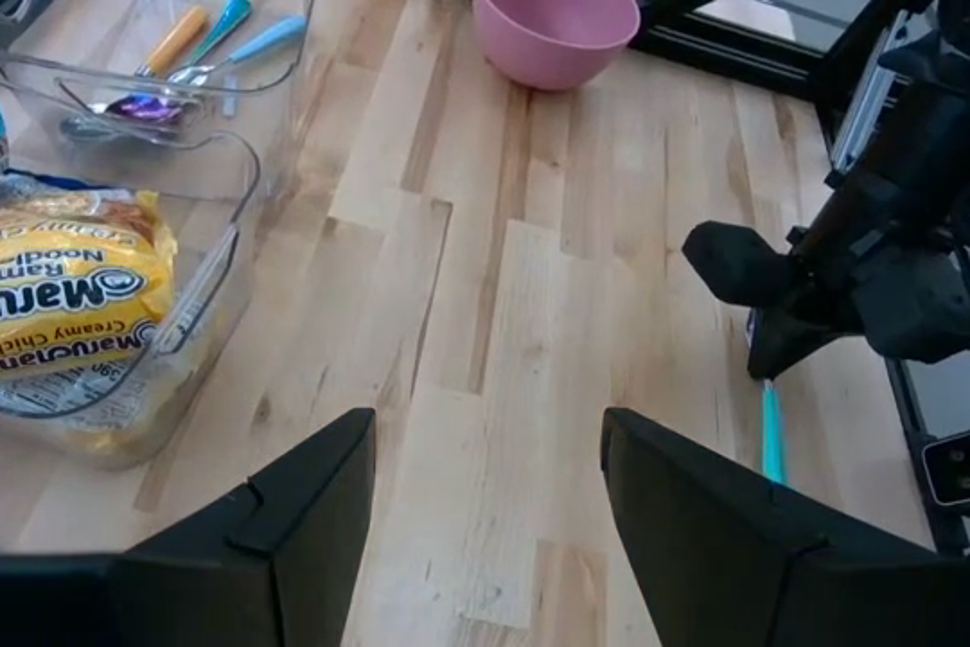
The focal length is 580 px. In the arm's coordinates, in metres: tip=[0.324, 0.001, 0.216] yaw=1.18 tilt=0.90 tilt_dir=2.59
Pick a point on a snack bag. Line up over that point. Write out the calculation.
Snack bag: pixel (31, 295)
Going straight down, the gripper lands at: (377, 586)
Error right in the image ≈ -0.158 m
Error up in the image ≈ 0.096 m
Image right, in the arm's axes = (cos(yaw), sin(yaw)) = (cos(1.18), sin(1.18)) = (0.381, 0.925)
Image up, in the arm's axes = (-sin(yaw), cos(yaw)) = (-0.925, 0.381)
Move = error right * image right + error up * image up = -0.158 * (0.381, 0.925) + 0.096 * (-0.925, 0.381) = (-0.149, -0.110) m
Target = tip + move = (0.324, 0.001) + (-0.149, -0.110) = (0.175, -0.109) m
Length of the move = sqrt((-0.149)^2 + (-0.110)^2) = 0.185 m
Lined up to begin with (within 0.02 m)? 0.185 >= 0.02, so no
